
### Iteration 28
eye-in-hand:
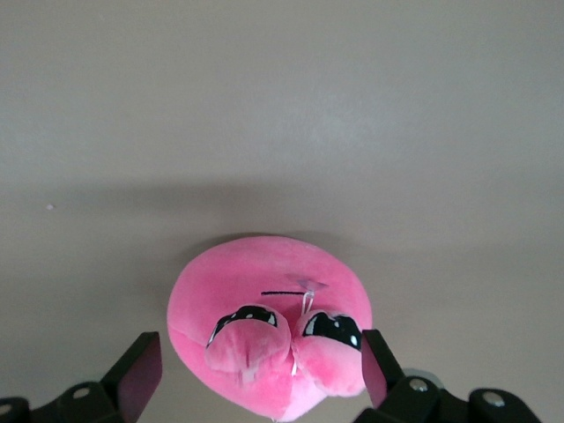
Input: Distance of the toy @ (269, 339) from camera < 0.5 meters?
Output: yes
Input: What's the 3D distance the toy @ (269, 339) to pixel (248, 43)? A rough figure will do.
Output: ~0.28 meters
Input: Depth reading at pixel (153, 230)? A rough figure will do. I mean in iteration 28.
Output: ~0.37 meters

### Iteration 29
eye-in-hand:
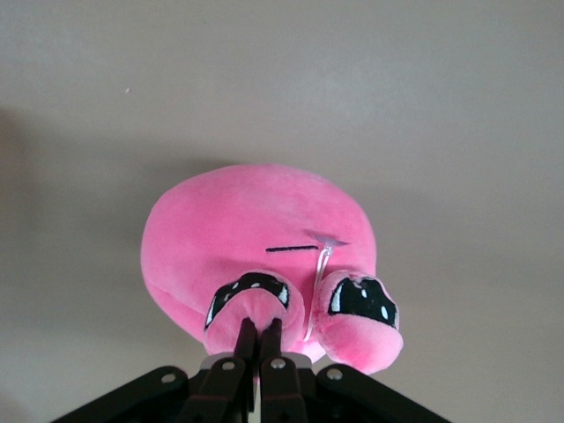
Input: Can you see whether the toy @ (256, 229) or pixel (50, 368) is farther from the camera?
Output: pixel (50, 368)
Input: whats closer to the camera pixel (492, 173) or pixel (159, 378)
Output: pixel (159, 378)
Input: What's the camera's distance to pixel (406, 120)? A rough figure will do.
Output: ~0.44 meters

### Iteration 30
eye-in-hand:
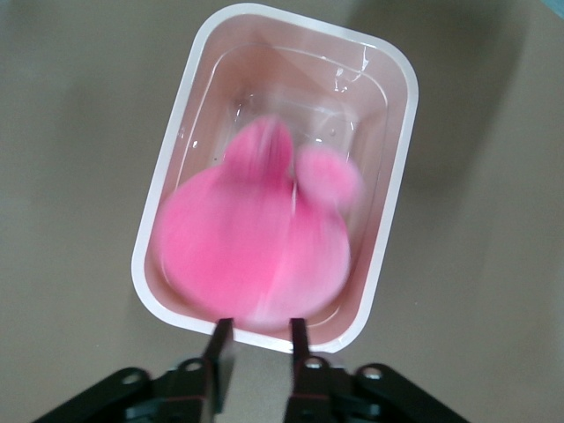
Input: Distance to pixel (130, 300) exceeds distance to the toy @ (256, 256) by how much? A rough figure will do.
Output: ~0.17 meters
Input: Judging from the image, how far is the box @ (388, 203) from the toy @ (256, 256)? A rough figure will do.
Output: ~0.15 meters
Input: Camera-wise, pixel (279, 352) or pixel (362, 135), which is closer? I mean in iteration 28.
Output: pixel (279, 352)
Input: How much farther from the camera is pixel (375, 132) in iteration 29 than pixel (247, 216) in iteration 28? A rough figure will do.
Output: 0.08 meters
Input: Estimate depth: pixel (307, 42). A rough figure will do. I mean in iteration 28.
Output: ~0.35 meters
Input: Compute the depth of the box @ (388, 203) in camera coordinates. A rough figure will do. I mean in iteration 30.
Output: ~0.34 meters
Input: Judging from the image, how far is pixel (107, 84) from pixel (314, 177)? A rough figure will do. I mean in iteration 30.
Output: ~0.35 meters
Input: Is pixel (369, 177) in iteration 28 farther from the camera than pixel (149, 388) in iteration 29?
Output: yes
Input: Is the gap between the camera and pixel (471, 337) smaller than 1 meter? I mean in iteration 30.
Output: yes
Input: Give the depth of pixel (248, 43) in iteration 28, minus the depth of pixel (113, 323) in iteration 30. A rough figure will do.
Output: -0.11 meters
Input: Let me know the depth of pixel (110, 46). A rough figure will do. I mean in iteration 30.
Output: ~0.47 meters
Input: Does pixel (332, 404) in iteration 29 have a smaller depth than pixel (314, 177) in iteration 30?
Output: yes
